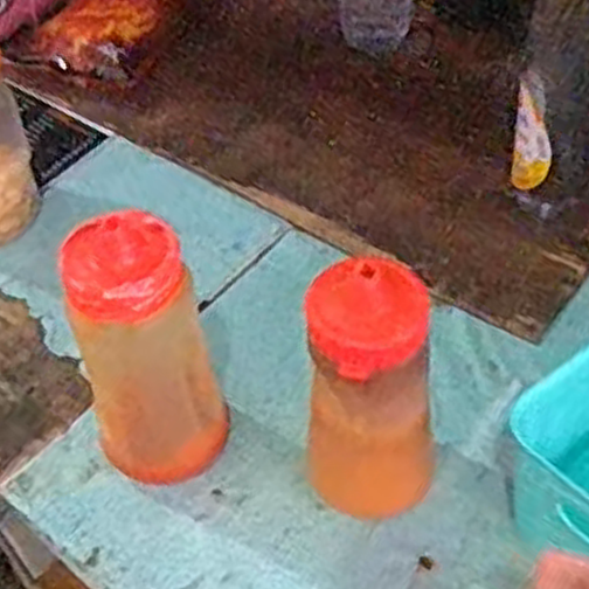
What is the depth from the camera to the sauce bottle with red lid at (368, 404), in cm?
49.9
